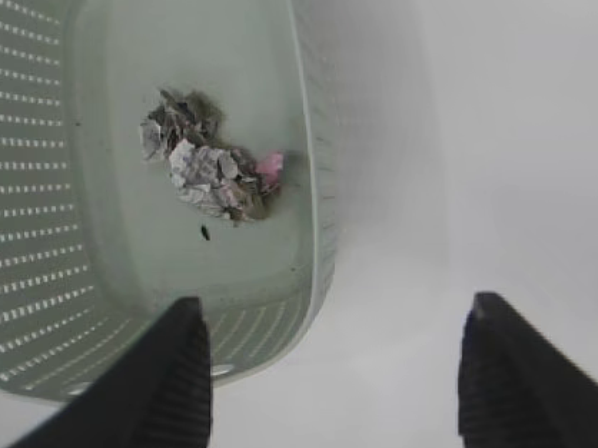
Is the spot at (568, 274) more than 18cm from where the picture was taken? Yep
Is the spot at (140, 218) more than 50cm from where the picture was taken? Nope
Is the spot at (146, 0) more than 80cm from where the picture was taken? Nope
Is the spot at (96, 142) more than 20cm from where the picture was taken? Yep
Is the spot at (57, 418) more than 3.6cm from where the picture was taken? Yep
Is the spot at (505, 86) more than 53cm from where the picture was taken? Nope
